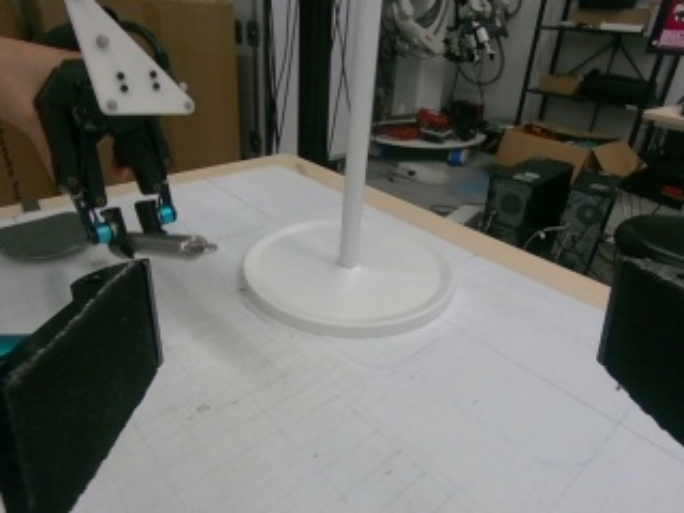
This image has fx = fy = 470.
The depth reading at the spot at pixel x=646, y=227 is 113.9 centimetres.
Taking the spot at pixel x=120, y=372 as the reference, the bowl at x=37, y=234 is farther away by 42.3 centimetres.
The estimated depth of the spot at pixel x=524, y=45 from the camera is 326.2 centimetres.
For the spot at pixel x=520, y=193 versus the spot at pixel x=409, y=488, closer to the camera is the spot at pixel x=409, y=488.
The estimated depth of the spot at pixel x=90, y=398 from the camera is 6.9 centimetres.
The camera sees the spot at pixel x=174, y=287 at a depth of 43.5 centimetres.
